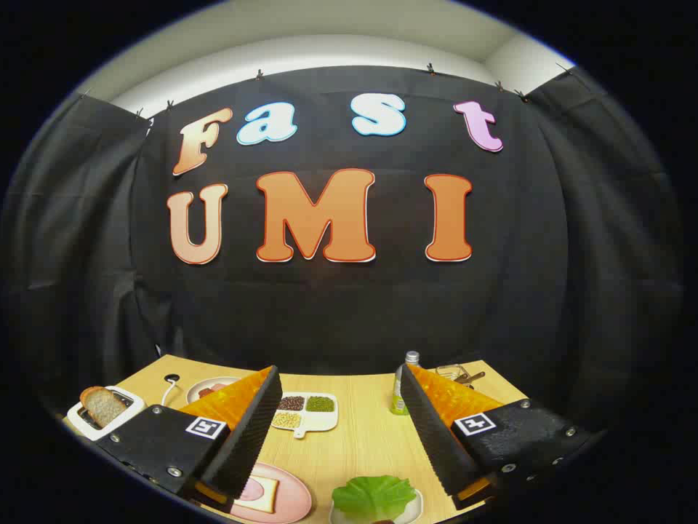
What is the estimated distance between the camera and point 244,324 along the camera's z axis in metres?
0.74

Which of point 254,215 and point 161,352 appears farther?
point 161,352

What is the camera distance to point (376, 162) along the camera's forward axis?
666mm

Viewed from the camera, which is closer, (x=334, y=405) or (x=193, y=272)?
(x=334, y=405)

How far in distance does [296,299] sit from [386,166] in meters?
0.55

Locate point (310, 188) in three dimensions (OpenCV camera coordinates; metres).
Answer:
(-0.113, -0.256, 0.680)

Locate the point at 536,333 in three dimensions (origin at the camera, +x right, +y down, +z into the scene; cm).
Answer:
(71.9, 30.0, 65.8)

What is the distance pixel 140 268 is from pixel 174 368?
0.53 meters

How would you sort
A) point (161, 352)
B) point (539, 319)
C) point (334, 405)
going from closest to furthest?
point (334, 405) → point (539, 319) → point (161, 352)

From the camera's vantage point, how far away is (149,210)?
731 millimetres

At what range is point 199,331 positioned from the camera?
30.53 inches

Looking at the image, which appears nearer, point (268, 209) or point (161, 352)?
point (268, 209)

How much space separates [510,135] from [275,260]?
1034 millimetres

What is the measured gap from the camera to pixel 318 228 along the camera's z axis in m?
0.69

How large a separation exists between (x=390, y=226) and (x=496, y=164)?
0.49m

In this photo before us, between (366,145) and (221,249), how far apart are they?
61.2cm

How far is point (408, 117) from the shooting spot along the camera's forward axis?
0.65m

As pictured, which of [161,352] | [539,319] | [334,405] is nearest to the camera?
[334,405]

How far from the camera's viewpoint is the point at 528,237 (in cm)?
65.4

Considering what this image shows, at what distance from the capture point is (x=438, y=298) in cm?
69.6

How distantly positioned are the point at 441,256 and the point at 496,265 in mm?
205

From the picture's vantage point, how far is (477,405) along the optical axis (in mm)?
78

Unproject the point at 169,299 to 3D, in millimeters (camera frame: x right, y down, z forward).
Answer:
(-771, 175, 798)
